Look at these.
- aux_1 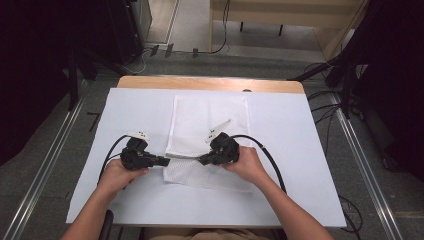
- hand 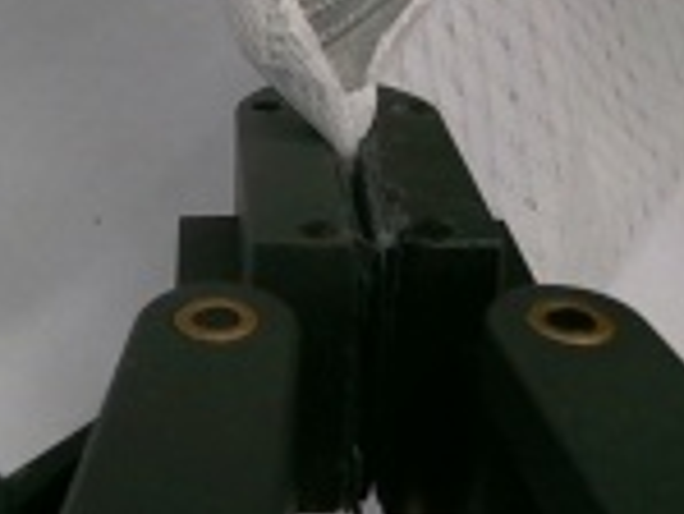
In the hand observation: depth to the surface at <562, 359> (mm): 72
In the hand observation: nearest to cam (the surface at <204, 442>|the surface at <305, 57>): surface at <204, 442>
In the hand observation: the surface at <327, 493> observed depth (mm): 83
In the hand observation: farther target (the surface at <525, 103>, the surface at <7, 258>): surface at <525, 103>
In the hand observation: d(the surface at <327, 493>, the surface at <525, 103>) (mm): 111
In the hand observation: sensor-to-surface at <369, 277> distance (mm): 85
